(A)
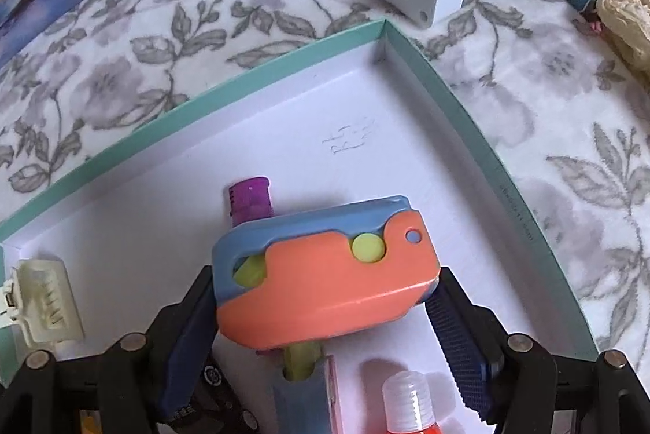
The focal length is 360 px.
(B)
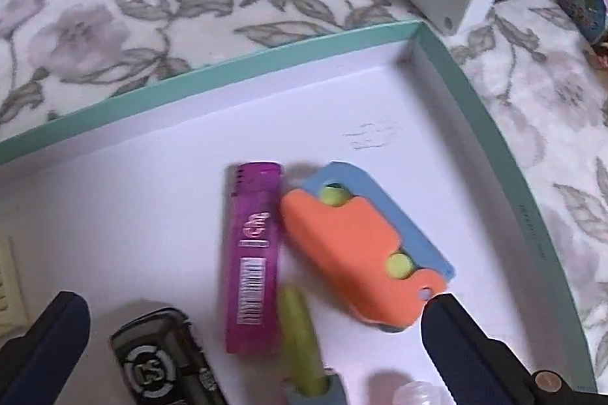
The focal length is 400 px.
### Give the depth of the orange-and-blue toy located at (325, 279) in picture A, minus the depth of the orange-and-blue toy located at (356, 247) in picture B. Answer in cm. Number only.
-4.2

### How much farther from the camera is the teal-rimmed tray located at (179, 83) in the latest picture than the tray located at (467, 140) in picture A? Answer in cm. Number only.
2.2

